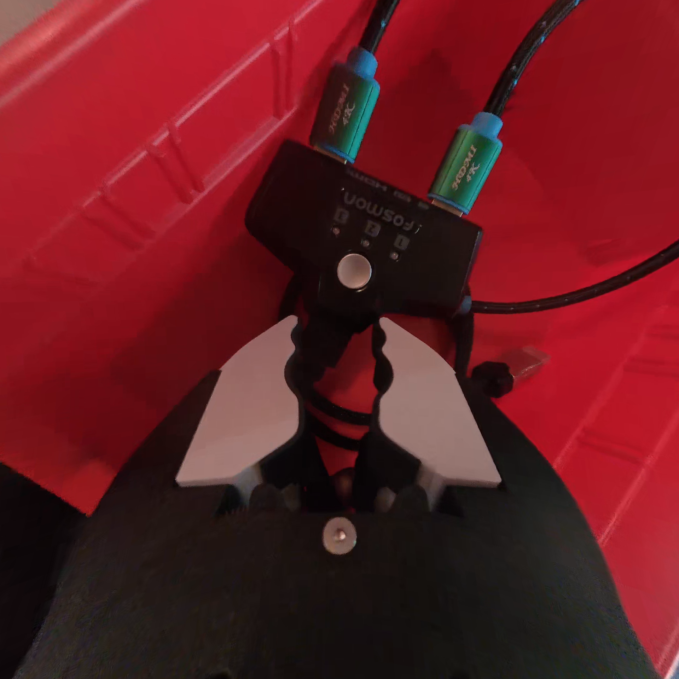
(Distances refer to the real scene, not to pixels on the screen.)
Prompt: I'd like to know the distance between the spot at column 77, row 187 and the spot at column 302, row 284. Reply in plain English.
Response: It comes to 3.3 inches.

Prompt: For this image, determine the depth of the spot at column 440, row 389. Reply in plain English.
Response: 3.4 inches or so.

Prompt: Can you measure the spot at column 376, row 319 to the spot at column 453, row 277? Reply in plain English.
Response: About 1.5 inches apart.

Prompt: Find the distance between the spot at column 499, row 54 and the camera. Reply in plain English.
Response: 6.2 inches from the camera.

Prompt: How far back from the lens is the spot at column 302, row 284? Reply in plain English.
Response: 5.4 inches, roughly.

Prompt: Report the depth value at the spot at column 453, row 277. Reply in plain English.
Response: 5.0 inches, roughly.

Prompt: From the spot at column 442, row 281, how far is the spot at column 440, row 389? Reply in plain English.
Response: Just about 2.4 inches.

